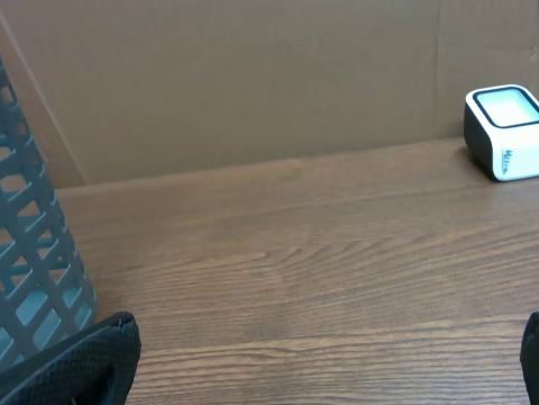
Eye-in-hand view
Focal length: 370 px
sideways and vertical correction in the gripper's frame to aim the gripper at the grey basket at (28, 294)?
7.4 inches left, then 3.2 inches down
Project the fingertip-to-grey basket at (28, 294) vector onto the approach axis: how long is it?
about 4.3 inches
